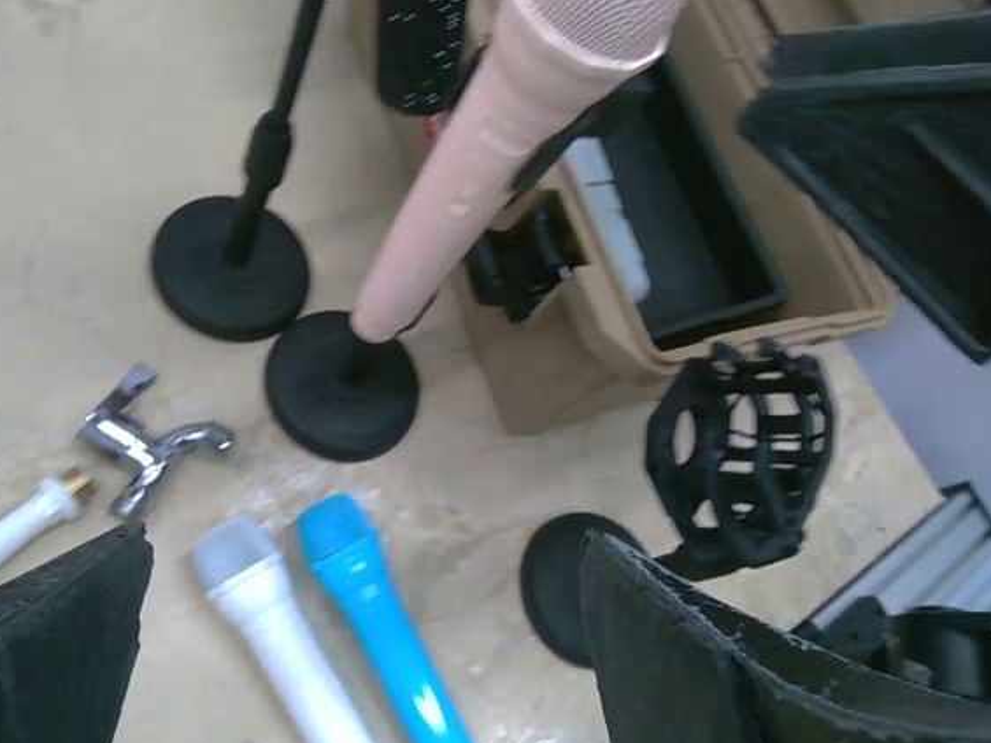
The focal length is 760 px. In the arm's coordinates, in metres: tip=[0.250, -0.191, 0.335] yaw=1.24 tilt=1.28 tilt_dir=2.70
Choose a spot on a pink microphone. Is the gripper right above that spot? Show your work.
Pink microphone: pixel (572, 42)
Where the gripper would land: (197, 680)
Error right in the picture ~ 0.047 m
Error up in the picture ~ 0.135 m
Picture right, in the arm's axes = (cos(yaw), sin(yaw)) = (cos(1.24), sin(1.24)) = (0.325, 0.946)
Picture up, in the arm's axes = (-sin(yaw), cos(yaw)) = (-0.946, 0.325)
Move = error right * picture right + error up * picture up = 0.047 * (0.325, 0.946) + 0.135 * (-0.946, 0.325) = (-0.112, 0.088) m
Target = tip + move = (0.250, -0.191) + (-0.112, 0.088) = (0.138, -0.103) m
Length of the move = sqrt((-0.112)**2 + 0.088**2) = 0.142 m
Lined up (within 0.02 m)? 0.142 >= 0.02, so no
